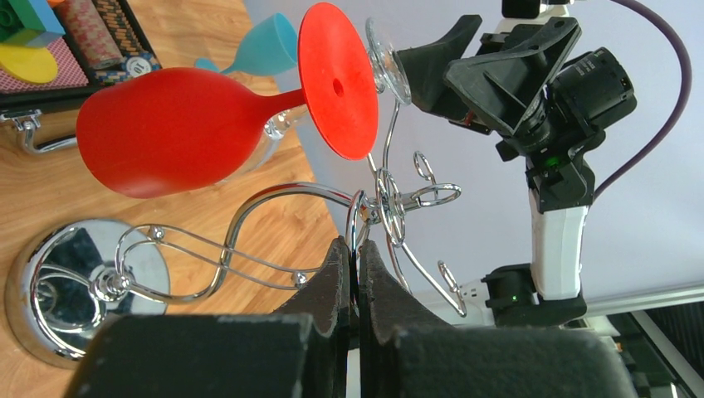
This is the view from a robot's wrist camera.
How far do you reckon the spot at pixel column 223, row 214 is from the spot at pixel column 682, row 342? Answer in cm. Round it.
approx 511 centimeters

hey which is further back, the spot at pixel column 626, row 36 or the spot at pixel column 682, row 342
The spot at pixel column 682, row 342.

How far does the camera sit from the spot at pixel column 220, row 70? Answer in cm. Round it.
66 centimeters.

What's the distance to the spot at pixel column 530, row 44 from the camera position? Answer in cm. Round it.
Estimated at 27 centimeters.

